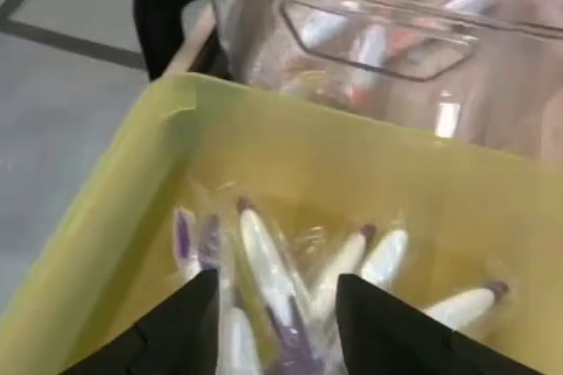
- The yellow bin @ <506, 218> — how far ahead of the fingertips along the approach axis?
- That'd be 8.1 centimeters.
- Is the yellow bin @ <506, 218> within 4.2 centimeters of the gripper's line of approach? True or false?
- false
